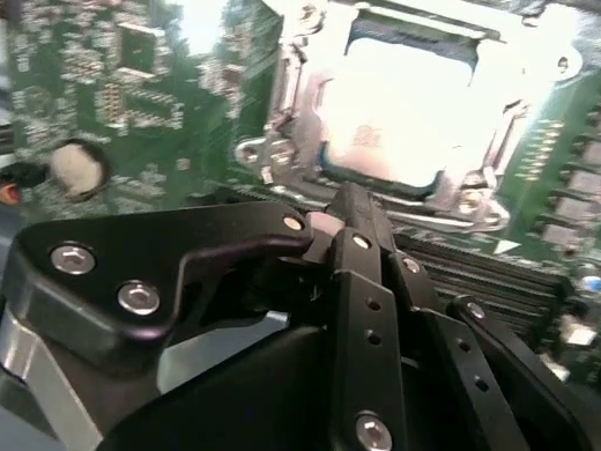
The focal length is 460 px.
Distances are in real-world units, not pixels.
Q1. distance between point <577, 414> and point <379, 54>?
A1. 113 millimeters

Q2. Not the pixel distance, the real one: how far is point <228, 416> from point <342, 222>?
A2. 79 millimeters

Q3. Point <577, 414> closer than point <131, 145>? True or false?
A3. true

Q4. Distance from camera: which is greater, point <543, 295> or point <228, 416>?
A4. point <543, 295>

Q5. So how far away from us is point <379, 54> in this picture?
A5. 145 millimeters

